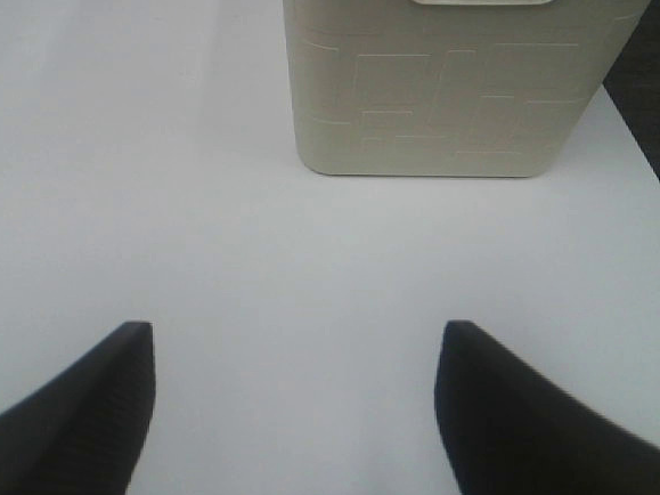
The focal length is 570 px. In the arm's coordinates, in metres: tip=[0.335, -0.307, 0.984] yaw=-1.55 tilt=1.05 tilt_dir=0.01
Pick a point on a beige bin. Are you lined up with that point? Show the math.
Beige bin: at (455, 75)
Going straight down, the gripper lands: below the picture
Gap right in the picture ≈ 0.112 m
Gap up in the picture ≈ 0.257 m
Picture right, in the arm's axes = (cos(yaw), sin(yaw)) = (cos(-1.55), sin(-1.55)) = (0.021, -1.000)
Picture up, in the arm's axes = (-sin(yaw), cos(yaw)) = (1.000, 0.021)
Move = gap right · picture right + gap up · picture up = 0.112 · (0.021, -1.000) + 0.257 · (1.000, 0.021) = (0.259, -0.107) m
New position = tip + move = (0.335, -0.307) + (0.259, -0.107) = (0.594, -0.414) m
Distance to move = √(0.259² + (-0.107)²) = 0.280 m
Lined up (within 0.02 m)? 0.280 ≥ 0.02, so no
